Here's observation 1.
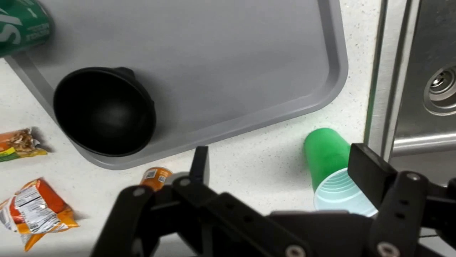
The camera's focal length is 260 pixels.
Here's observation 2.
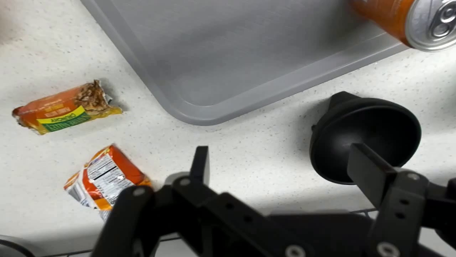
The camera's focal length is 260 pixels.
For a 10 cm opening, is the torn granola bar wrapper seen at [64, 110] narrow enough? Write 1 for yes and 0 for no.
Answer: 1
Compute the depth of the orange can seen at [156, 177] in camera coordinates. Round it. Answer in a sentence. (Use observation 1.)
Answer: The camera's distance to the orange can seen at [156, 177] comes out to 42 cm.
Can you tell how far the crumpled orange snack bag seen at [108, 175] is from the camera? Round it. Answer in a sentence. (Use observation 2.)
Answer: The camera's distance to the crumpled orange snack bag seen at [108, 175] comes out to 37 cm.
